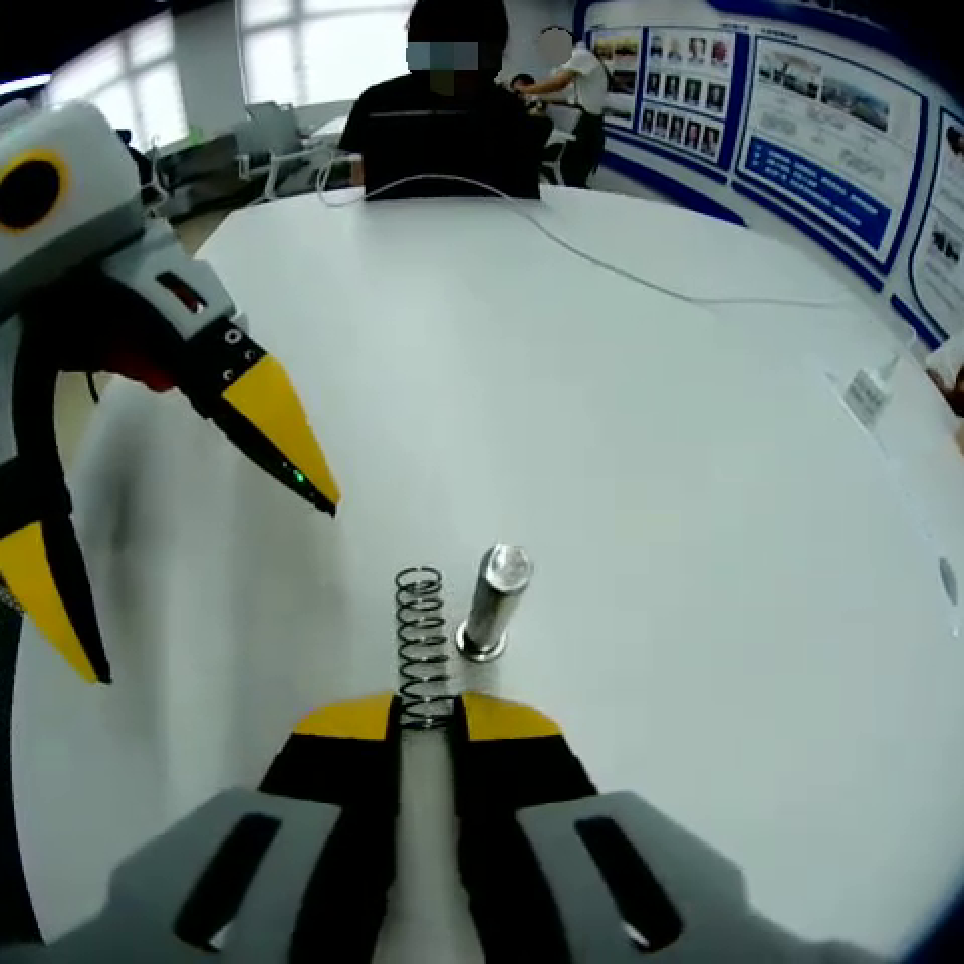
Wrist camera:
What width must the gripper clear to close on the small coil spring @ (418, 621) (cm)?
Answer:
1.6 centimeters
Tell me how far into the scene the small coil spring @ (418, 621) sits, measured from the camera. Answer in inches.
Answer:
5.5 inches
